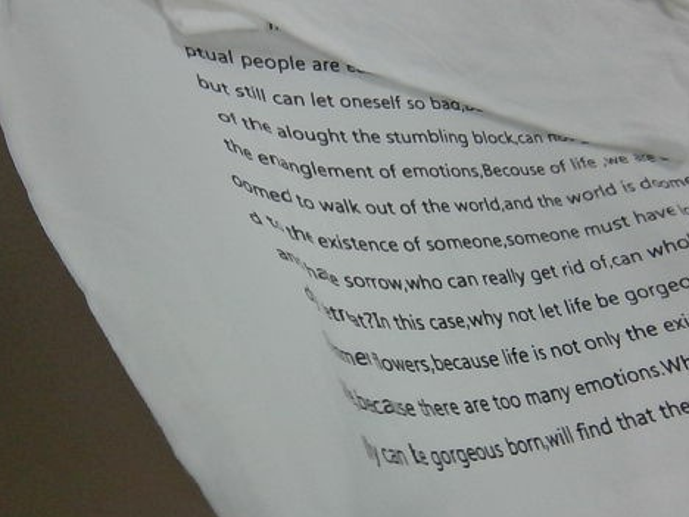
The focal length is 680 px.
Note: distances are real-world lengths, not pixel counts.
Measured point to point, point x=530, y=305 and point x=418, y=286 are 0.06 m apart.
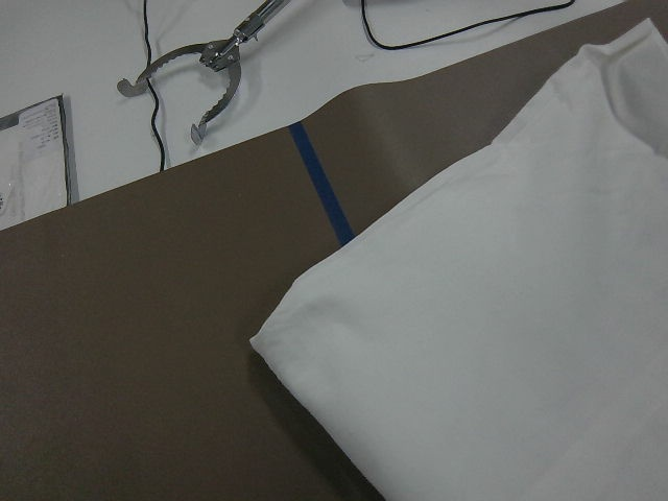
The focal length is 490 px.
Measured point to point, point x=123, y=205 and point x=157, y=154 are 0.19 m apart.
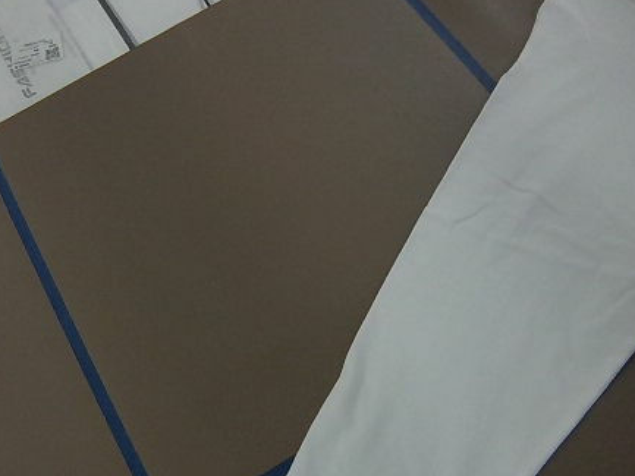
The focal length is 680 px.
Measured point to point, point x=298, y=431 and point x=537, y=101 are 0.33 m apart.
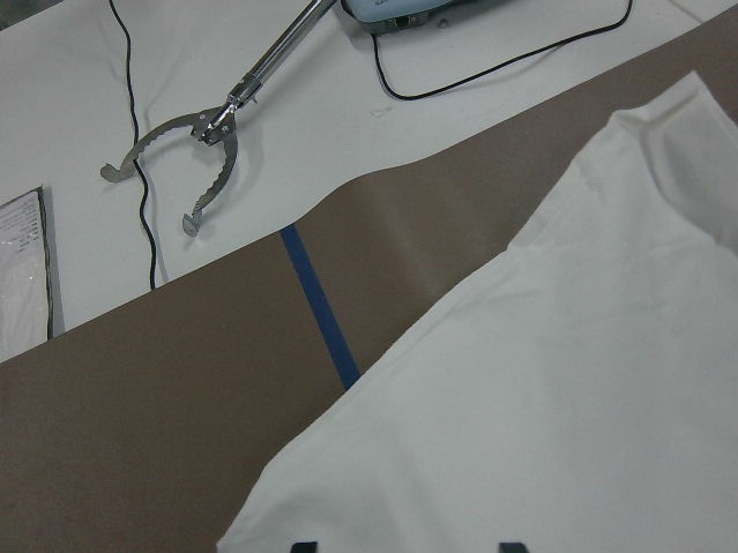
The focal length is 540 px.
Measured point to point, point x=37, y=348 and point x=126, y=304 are 0.06 m apart.
